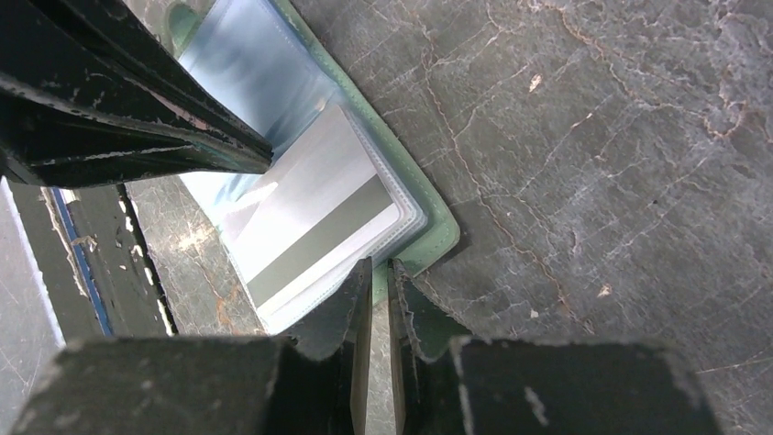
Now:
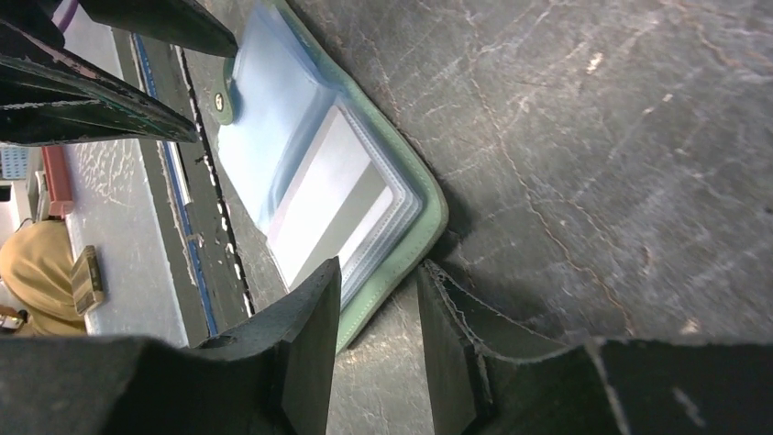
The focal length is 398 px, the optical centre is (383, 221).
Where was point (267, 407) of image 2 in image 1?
on the gripper
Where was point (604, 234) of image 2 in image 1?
[542, 222]
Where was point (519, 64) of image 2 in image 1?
[471, 78]
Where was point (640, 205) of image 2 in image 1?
[569, 198]
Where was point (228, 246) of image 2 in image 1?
[135, 248]
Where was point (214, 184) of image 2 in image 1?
hidden
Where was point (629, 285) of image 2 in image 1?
[561, 262]
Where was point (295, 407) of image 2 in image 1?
on the gripper
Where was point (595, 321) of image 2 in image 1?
[535, 293]
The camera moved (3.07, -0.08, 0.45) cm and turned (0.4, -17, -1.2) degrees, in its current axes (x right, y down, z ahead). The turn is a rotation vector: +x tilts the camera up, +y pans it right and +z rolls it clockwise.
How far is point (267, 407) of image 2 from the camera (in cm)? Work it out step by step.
In image 1: it moves with the camera, so can't triangulate
Estimated depth ~ 5.7 cm
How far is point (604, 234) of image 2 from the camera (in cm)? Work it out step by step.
In image 1: (542, 222)
Lens distortion: small
Without the rotation = (542, 222) rotated by (-0.4, 17, 1.2) degrees = (703, 231)
Shift in x = 703 - 604 = 99 px
Pixels from centre = 703 - 383 = 320 px
Depth = (focal length * move right - pixels from centre * move ahead) / shift = (398 * 3.07 - 320 * 0.45) / 99 = (1221.86 - 144) / 99 = 1077.86 / 99 = 10.9 cm
